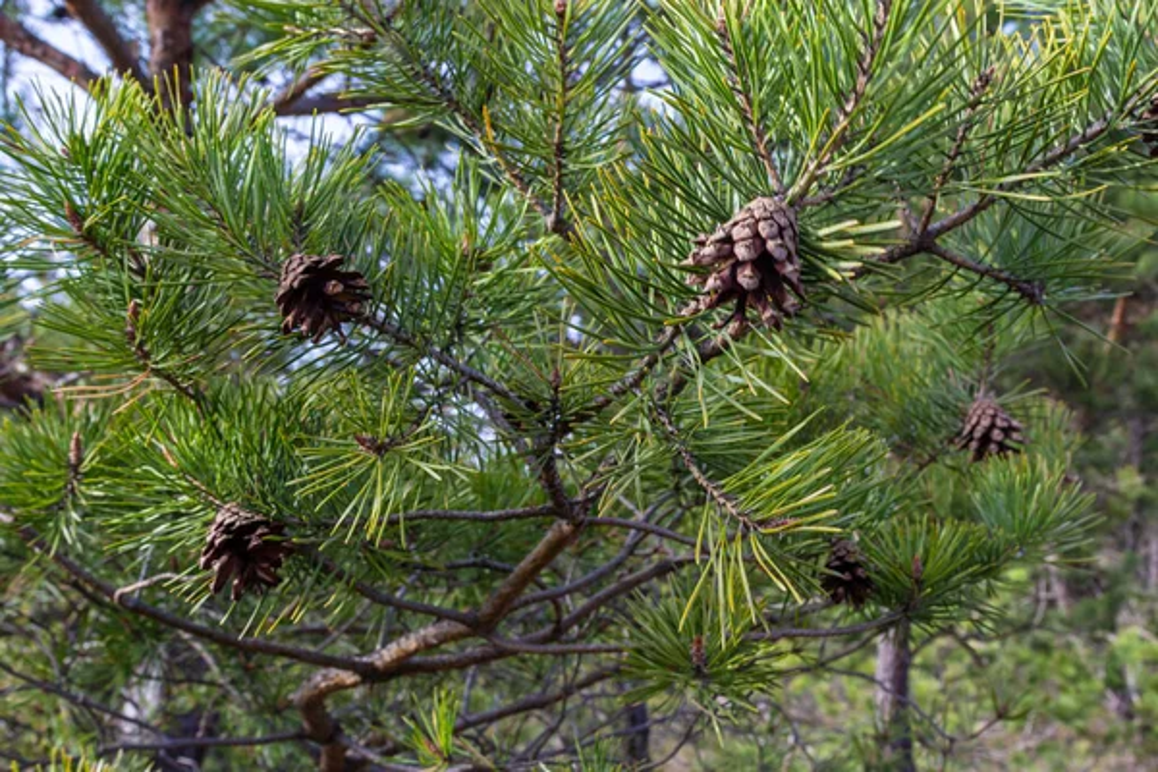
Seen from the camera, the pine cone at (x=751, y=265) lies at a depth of 21.8 in.
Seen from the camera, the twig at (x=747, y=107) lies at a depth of 23.5 in.
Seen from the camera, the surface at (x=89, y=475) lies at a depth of 34.8 in.
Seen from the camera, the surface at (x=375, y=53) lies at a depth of 31.1 in.
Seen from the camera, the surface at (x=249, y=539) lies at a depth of 28.3 in.
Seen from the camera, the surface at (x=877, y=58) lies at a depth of 21.9 in.
